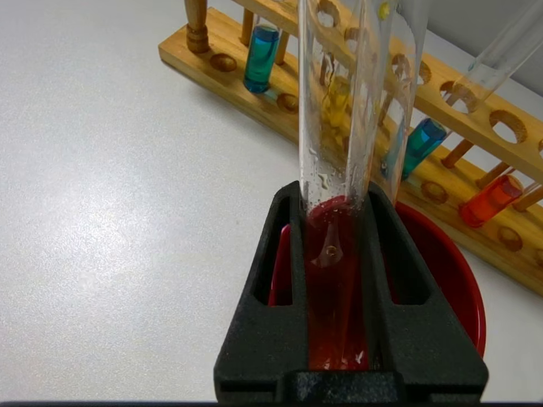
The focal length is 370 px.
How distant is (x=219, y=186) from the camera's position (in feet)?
0.782

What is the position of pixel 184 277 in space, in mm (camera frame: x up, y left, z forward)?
(-41, 48, 207)

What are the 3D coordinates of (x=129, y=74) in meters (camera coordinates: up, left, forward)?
(0.092, 0.100, 0.269)

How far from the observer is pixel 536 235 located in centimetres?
24.5

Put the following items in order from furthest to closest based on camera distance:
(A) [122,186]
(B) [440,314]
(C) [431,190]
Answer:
1. (C) [431,190]
2. (A) [122,186]
3. (B) [440,314]

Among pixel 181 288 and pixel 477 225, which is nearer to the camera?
pixel 181 288

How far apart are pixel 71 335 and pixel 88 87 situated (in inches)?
6.40

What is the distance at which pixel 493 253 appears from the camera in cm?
23.5

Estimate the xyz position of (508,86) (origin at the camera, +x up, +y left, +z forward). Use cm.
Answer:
(11.6, -23.5, 34.7)

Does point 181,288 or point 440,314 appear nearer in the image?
point 440,314

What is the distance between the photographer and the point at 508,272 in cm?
23.8

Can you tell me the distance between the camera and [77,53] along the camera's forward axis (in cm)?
27.0

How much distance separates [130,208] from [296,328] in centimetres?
16.3

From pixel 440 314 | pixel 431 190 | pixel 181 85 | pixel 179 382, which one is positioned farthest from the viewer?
pixel 181 85

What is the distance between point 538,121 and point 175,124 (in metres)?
0.220

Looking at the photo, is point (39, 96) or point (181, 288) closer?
point (181, 288)

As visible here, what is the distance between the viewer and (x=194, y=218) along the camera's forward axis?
0.739ft

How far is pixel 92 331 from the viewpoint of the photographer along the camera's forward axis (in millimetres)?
187

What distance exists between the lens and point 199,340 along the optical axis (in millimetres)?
193

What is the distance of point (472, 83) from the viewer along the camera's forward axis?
174 millimetres

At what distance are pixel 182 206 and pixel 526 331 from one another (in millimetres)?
233

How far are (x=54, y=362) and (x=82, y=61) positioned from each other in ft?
0.651

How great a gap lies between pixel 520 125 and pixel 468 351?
0.162 m
